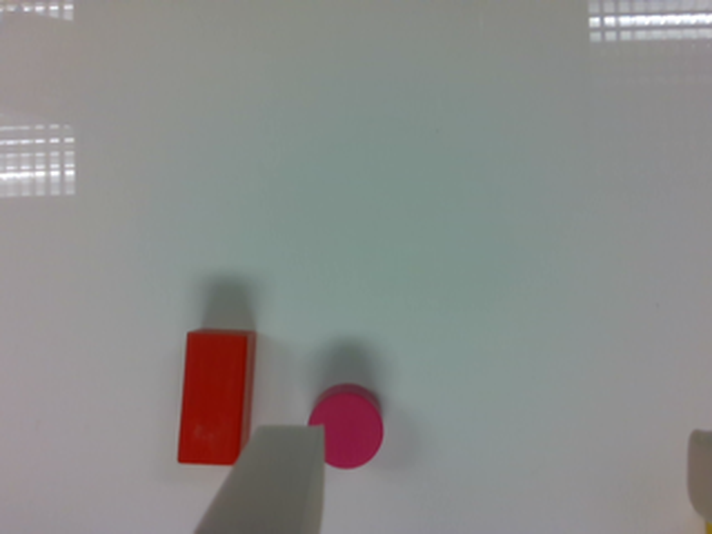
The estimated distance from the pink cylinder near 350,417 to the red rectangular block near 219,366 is 6cm.
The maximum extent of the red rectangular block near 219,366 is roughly 6cm.
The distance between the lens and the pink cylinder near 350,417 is 31cm.
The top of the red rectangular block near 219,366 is 3cm above the work surface.
